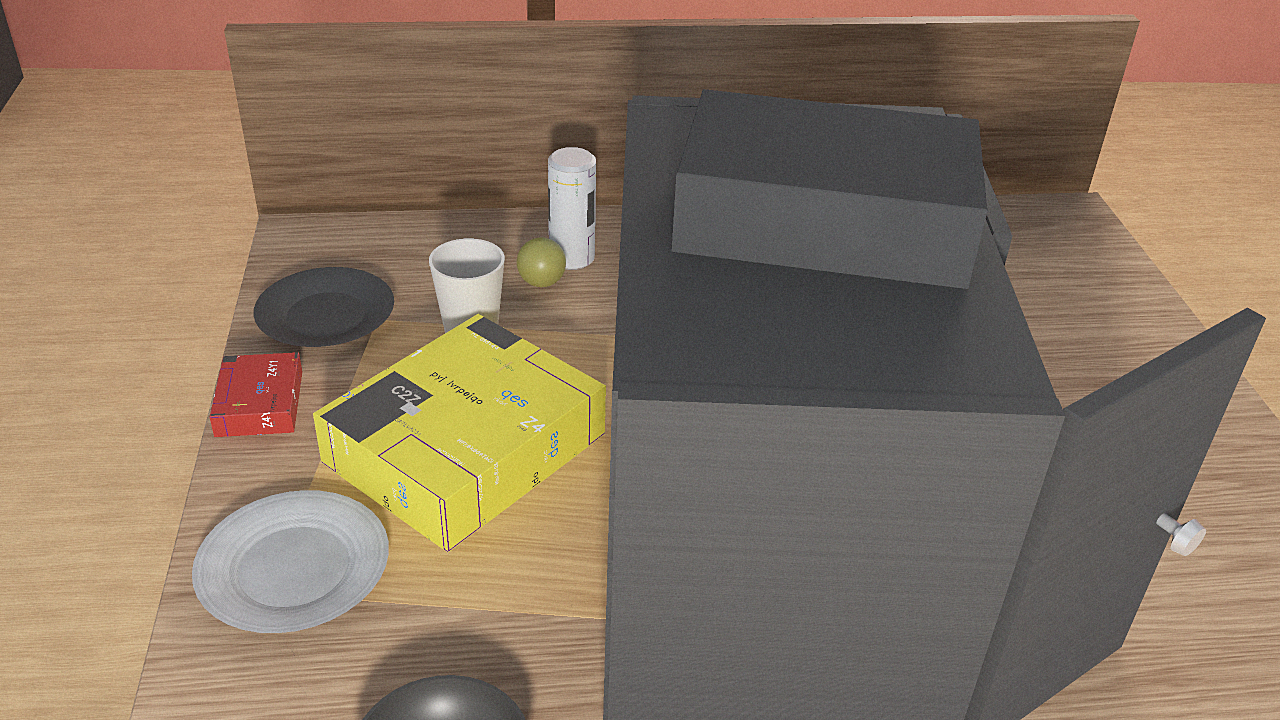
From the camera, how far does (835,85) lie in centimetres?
148.8

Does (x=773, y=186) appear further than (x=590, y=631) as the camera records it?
No

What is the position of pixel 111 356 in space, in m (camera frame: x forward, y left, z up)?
(2.480, 1.084, 0.007)

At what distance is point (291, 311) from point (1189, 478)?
89.5cm

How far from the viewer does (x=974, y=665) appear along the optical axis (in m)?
0.833

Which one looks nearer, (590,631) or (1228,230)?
(590,631)

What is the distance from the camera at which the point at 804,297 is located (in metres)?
0.778

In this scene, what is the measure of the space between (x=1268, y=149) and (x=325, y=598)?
10.586 ft

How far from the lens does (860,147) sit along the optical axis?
0.812 m

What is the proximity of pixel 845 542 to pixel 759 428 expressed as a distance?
0.367ft

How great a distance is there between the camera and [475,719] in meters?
0.898

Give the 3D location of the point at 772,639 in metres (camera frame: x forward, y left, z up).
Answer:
(0.819, -0.090, -0.189)

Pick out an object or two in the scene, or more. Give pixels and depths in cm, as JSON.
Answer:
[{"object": "plate", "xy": [323, 306], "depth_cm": 131.2}, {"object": "can", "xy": [572, 204], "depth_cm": 133.4}]

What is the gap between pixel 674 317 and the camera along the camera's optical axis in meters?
0.756

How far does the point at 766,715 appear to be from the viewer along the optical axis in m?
0.872

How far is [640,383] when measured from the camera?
2.304 ft

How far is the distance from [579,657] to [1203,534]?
472 mm
